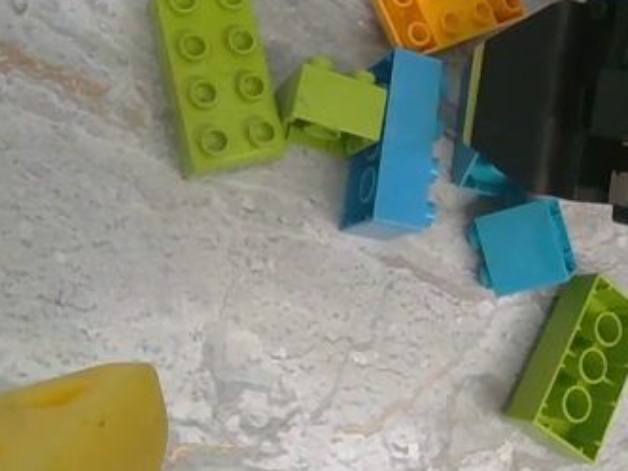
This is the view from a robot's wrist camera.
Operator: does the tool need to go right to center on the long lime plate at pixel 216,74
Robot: no
